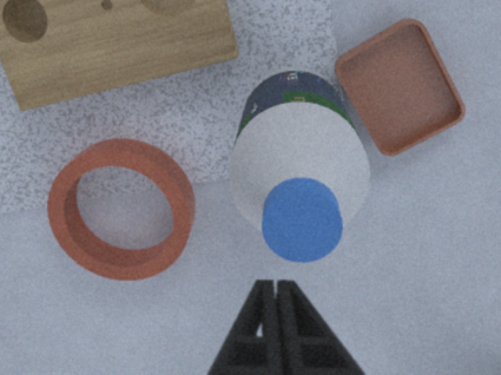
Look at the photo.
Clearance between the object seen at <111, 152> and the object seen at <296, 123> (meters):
0.05 m
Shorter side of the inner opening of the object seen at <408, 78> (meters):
0.05 m
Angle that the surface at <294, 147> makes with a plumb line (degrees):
32°
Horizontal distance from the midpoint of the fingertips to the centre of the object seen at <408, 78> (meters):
0.07 m
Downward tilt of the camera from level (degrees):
66°
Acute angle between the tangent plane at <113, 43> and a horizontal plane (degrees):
0°
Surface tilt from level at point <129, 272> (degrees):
2°
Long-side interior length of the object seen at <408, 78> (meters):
0.07 m
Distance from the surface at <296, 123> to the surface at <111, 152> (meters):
0.15 m
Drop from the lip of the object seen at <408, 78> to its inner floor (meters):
0.01 m
